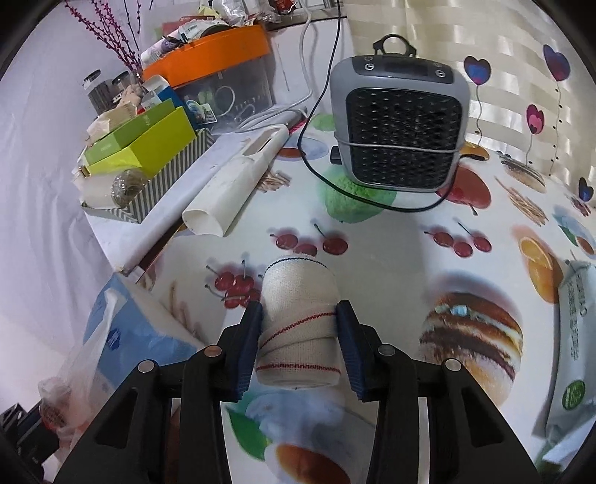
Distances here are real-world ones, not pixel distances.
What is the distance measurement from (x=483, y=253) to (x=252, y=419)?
222mm

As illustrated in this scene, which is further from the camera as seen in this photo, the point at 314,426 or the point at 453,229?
the point at 453,229

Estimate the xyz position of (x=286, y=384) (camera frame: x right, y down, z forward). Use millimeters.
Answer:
(-5, 65, 98)

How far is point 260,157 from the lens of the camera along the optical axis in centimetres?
25.6

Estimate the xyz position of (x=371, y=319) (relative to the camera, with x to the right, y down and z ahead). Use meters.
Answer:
(0.051, 0.047, 0.145)

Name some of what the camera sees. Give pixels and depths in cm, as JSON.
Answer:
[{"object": "grey heater", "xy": [400, 127], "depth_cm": 14.7}, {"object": "white tube", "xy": [238, 185], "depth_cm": 22.4}]

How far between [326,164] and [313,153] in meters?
0.033

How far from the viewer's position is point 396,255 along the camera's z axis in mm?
170

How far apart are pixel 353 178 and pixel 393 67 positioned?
0.117 metres

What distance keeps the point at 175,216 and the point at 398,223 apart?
0.284 meters

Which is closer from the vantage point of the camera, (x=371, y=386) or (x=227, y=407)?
(x=371, y=386)

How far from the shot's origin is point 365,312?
149 millimetres

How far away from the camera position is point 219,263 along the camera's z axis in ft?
0.660

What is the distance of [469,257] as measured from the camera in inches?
6.00

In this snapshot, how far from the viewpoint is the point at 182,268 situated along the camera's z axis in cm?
20.7

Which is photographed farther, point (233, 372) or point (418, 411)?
point (233, 372)

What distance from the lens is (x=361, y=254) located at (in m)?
0.178

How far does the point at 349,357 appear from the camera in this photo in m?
0.085
